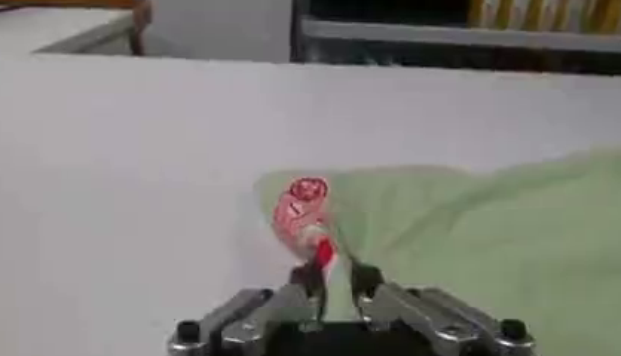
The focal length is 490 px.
Query: What is the depth value of the point at (x=544, y=242)? Reply in plain English.
Result: The depth is 0.250 m.
Query: I want to know how far the point at (x=66, y=48) is from the camera. Reply in plain English.
Result: About 0.687 m from the camera.
Query: The point at (x=107, y=52) — depth? Reply in plain English.
Result: Roughly 0.880 m.
Query: How much distance lies between the point at (x=66, y=48) and the point at (x=394, y=100), point to point? Reply in plain English.
Result: I'd say 0.502 m.
Query: The point at (x=394, y=100): how much farther than the point at (x=342, y=155)? Reply in plain English.
Result: Roughly 0.105 m.
Query: is the camera less than 0.2 m away from the point at (x=412, y=187)
(yes/no)
Result: no
